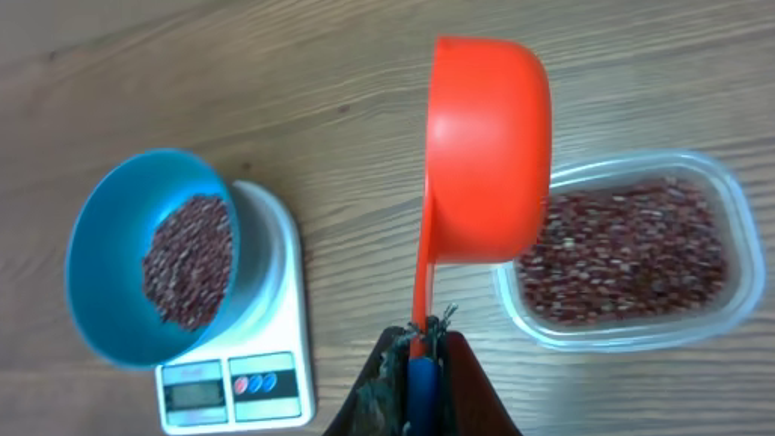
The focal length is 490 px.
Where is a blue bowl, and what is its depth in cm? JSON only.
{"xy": [150, 184], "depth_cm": 42.5}
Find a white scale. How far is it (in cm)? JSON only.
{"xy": [234, 388], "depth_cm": 42.5}
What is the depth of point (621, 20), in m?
0.41
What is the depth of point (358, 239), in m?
0.44
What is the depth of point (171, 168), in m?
0.41
